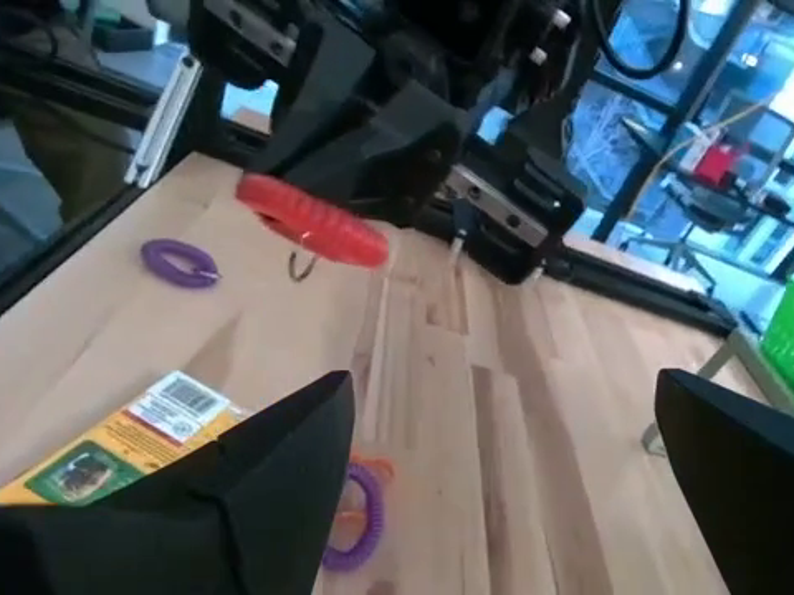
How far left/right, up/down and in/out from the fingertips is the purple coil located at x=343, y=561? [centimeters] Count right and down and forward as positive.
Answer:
-7.5, +17.2, +11.4
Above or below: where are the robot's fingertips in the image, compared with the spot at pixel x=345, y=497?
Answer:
above
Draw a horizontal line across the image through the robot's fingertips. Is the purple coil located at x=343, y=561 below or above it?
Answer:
below
